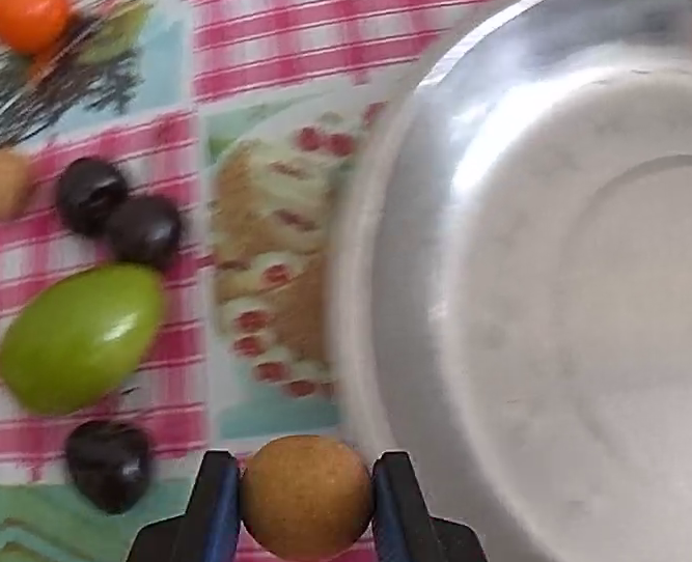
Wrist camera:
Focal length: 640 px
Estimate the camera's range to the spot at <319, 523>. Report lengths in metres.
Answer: 0.109
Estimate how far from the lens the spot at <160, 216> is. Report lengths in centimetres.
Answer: 19.2
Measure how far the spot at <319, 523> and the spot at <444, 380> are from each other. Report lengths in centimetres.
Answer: 7.5
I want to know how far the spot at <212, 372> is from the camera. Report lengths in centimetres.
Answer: 18.9
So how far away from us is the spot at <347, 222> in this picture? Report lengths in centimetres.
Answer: 16.4
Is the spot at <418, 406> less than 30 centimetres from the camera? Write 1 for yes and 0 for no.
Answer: 1
